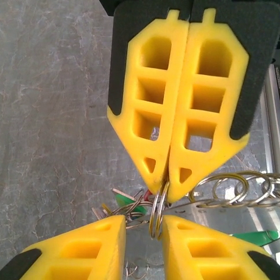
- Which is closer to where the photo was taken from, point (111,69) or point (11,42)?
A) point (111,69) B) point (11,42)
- A
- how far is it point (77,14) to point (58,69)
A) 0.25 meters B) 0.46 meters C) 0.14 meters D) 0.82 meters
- C
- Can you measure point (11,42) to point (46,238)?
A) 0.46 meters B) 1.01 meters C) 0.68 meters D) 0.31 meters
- D
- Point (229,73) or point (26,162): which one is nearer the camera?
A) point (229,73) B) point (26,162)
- A
